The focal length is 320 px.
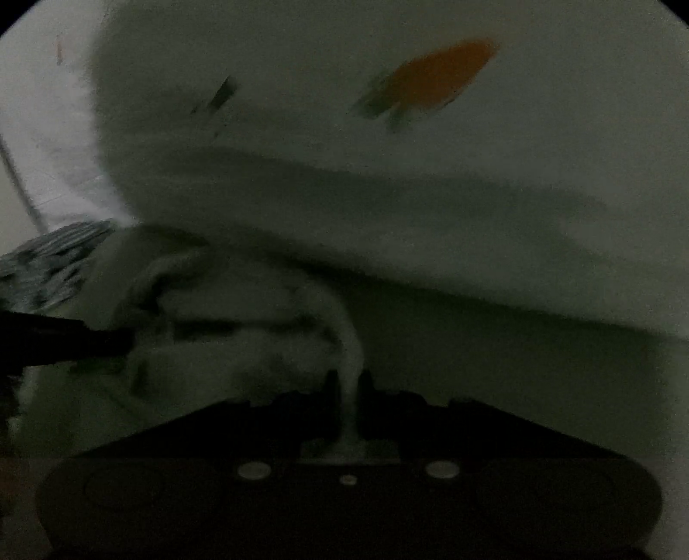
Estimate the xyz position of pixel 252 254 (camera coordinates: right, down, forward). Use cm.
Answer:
(-6.6, -3.0, 20.5)

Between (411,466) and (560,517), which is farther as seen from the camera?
(411,466)

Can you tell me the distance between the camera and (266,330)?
6.56 inches

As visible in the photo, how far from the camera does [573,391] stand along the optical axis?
16.7 centimetres

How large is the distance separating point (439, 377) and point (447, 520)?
157mm

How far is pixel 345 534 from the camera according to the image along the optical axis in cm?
4.0

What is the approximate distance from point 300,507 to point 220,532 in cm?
1.5

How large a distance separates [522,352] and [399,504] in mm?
183

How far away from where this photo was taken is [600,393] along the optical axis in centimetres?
16.1

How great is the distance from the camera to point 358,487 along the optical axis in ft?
0.168

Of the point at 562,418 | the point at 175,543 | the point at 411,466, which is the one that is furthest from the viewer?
the point at 562,418

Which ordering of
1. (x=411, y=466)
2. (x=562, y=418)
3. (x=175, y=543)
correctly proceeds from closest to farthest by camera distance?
(x=175, y=543), (x=411, y=466), (x=562, y=418)

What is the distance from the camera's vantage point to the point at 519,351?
195 mm

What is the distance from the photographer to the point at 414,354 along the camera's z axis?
20.4cm

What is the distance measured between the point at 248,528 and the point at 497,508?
4.1cm

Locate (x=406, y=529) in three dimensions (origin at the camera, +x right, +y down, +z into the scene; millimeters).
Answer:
(9, 37, 40)

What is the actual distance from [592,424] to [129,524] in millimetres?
227

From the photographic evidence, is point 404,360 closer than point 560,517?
No

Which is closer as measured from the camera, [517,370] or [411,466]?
[411,466]

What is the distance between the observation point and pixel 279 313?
0.169 meters

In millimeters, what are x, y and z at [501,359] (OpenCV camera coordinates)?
(100, 40, 194)

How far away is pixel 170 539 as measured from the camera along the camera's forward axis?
32 millimetres

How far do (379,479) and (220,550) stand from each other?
0.105 feet
